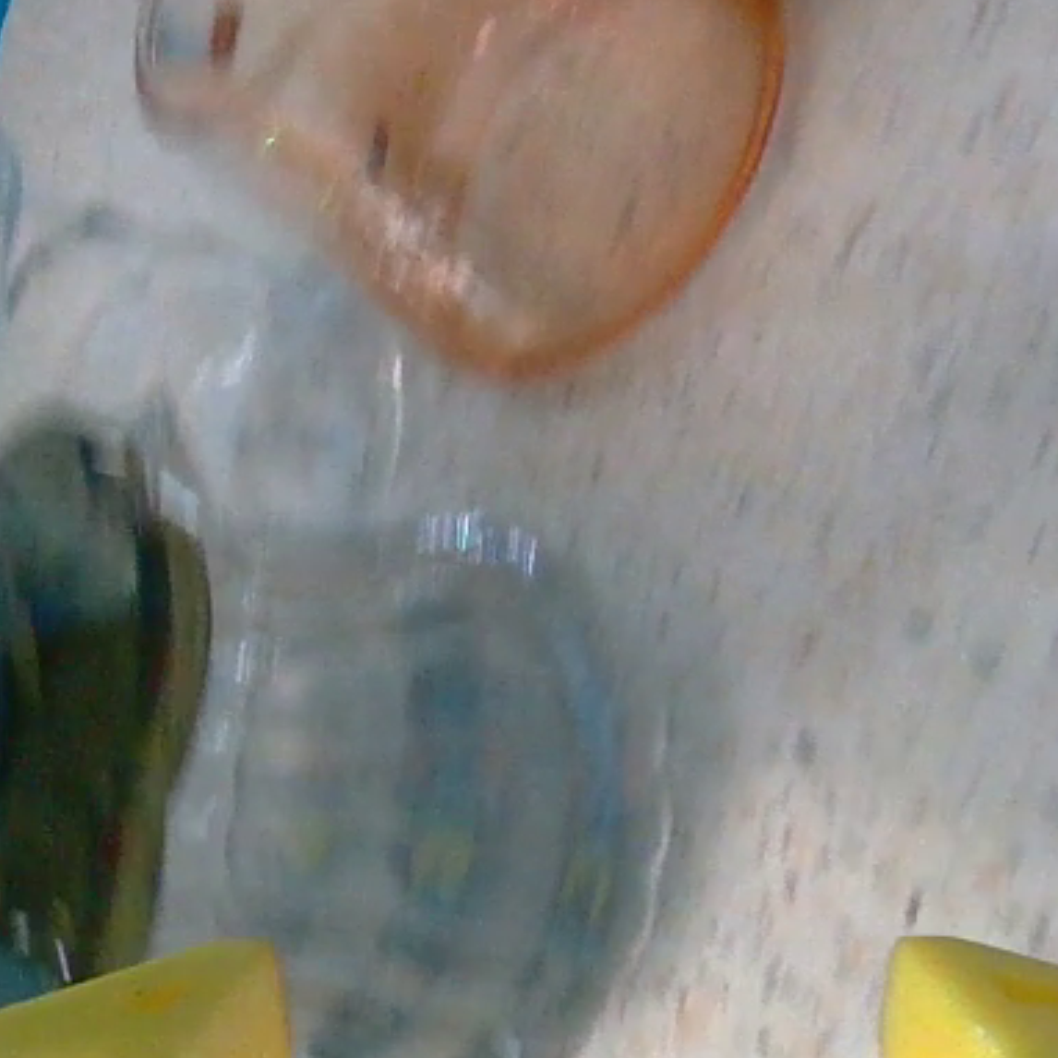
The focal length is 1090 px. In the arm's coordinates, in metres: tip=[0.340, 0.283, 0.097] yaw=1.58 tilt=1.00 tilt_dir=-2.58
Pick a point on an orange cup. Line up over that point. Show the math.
Orange cup: at (483, 139)
Where the gripper would land: (948, 982)
Error right in the image ~ -0.085 m
Error up in the image ~ 0.191 m
Image right, in the arm's axes = (cos(yaw), sin(yaw)) = (cos(1.58), sin(1.58)) = (-0.009, 1.000)
Image up, in the arm's axes = (-sin(yaw), cos(yaw)) = (-1.000, -0.009)
Move = error right * image right + error up * image up = -0.085 * (-0.009, 1.000) + 0.191 * (-1.000, -0.009) = (-0.190, -0.087) m
New position = tip + move = (0.340, 0.283) + (-0.190, -0.087) = (0.150, 0.196) m
Distance to move = sqrt((-0.190)**2 + (-0.087)**2) = 0.209 m
Lined up before the move (within 0.02 m)? 0.209 >= 0.02, so no
